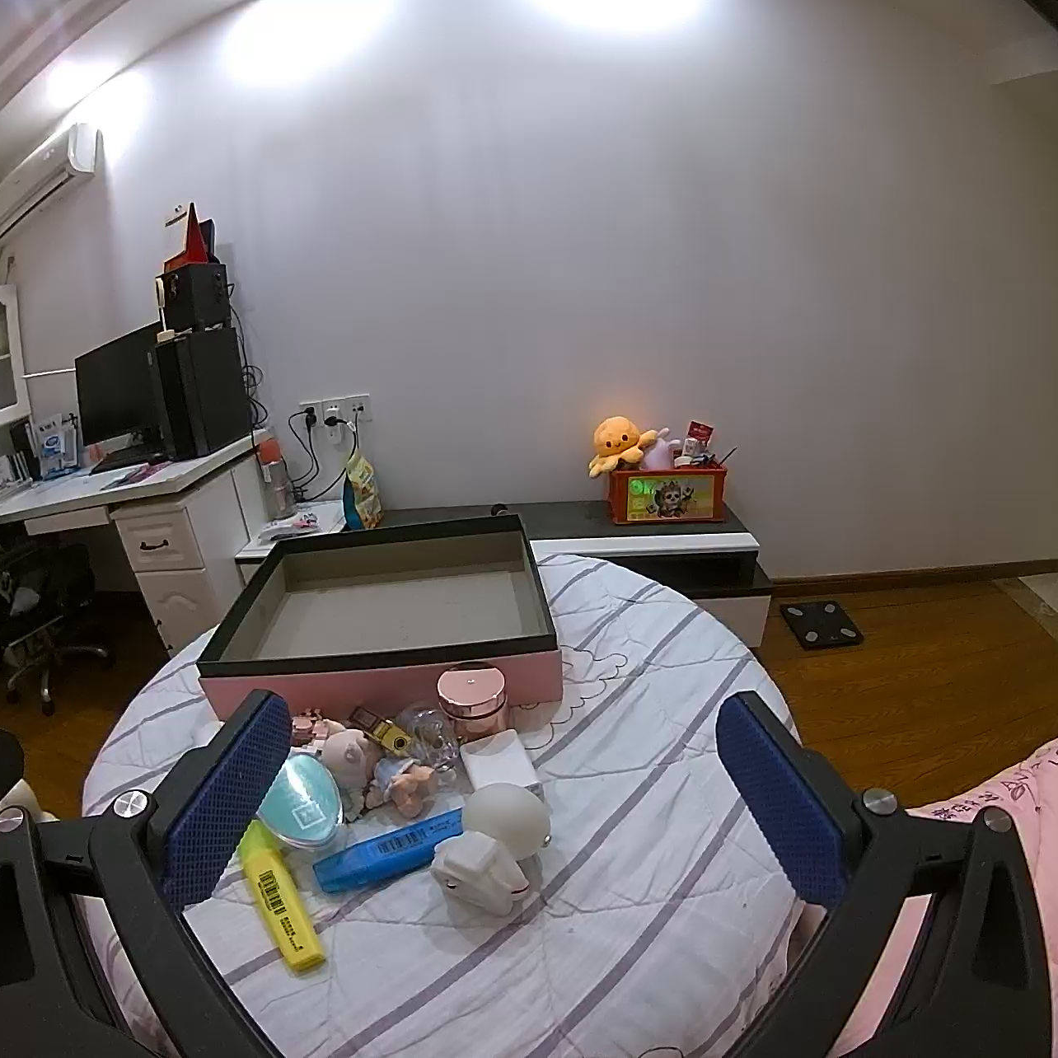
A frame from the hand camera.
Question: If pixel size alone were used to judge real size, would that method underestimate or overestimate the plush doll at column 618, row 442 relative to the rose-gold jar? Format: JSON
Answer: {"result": "underestimate"}

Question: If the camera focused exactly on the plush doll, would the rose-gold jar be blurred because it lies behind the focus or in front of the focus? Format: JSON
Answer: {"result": "in front of the focus"}

